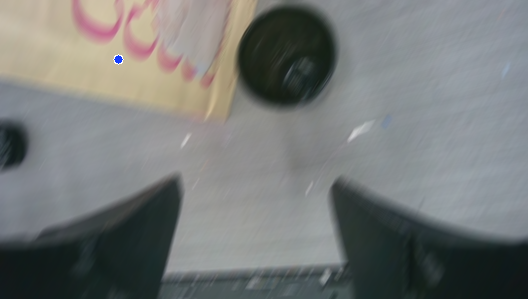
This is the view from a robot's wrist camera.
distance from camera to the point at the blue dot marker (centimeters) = 17.6
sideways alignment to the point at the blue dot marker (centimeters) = left 9.0
